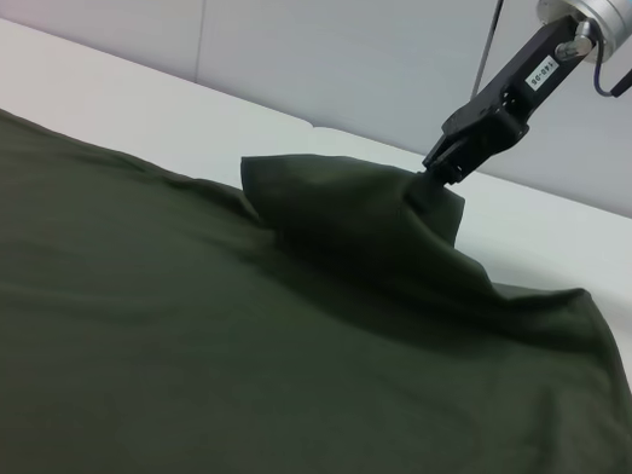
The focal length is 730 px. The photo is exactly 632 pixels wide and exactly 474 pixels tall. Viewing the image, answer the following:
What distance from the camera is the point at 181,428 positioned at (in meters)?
0.365

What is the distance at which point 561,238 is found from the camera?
725 mm

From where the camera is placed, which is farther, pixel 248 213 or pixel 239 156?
pixel 239 156

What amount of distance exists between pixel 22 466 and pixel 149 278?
0.611 ft

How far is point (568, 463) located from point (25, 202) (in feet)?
1.381

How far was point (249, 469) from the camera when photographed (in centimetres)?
34.8

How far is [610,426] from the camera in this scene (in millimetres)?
437

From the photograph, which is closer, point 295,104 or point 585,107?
point 585,107

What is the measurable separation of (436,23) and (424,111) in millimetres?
101

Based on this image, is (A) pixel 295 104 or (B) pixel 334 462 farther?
(A) pixel 295 104

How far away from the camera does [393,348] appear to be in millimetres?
471

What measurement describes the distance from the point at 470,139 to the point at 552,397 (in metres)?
0.172

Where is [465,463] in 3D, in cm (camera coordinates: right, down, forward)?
(7.7, 11.7, 38.3)

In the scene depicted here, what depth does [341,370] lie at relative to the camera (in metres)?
0.438

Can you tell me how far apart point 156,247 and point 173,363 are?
5.73 inches

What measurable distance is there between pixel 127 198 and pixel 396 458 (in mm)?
337

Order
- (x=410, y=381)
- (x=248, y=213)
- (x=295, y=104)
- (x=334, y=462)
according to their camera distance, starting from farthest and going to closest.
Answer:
(x=295, y=104)
(x=248, y=213)
(x=410, y=381)
(x=334, y=462)

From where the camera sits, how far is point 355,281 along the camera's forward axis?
54.7cm

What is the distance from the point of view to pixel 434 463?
37.8 centimetres

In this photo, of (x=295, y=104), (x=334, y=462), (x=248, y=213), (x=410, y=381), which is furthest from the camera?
(x=295, y=104)

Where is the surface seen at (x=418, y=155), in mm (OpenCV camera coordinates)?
(124, -99, 891)

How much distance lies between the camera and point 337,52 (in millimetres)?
897

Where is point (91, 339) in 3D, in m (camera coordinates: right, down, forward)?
(-0.128, 0.058, 0.419)
